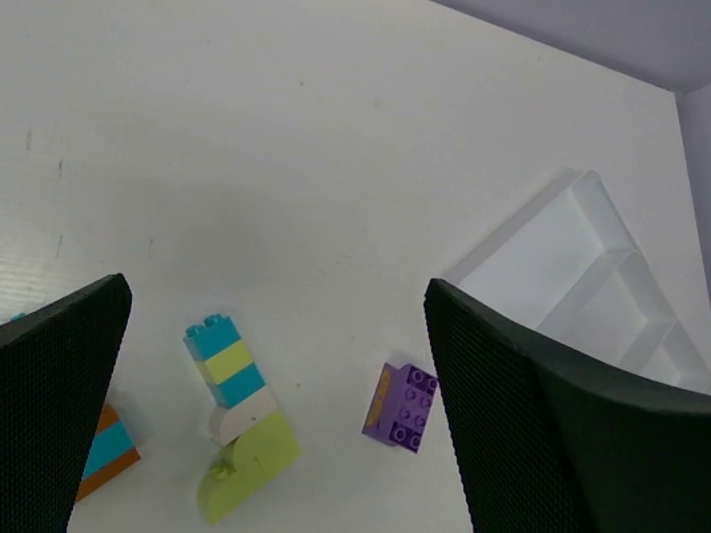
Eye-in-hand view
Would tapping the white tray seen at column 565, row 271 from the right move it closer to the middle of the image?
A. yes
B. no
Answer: A. yes
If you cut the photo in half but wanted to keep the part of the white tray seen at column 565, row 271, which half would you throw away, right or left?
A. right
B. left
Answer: B. left
